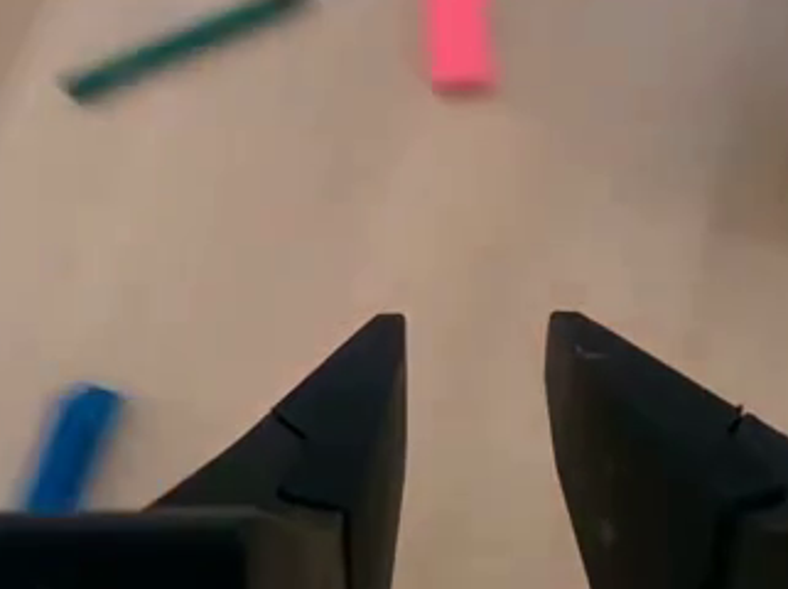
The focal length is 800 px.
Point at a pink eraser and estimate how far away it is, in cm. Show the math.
Location: (457, 25)
Endpoints: (426, 29), (489, 23)
Apparent size = √((489 − 426)² + (29 − 23)²) = 63 px
True size ≈ 2.1 cm
Distance from the camera = focal length × true size ÷ apparent size = 800 × 2.1 ÷ 63 = 26.7 cm
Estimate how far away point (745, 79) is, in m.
0.244
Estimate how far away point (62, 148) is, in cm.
26.7
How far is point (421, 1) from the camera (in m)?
0.269
